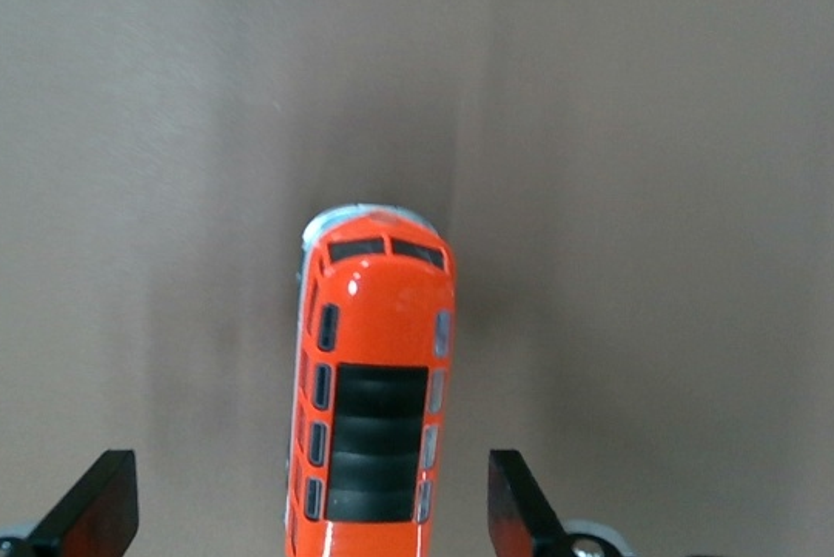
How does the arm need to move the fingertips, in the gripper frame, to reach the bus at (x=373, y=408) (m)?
0.016 to the right, then 0.016 up, then 0.002 back
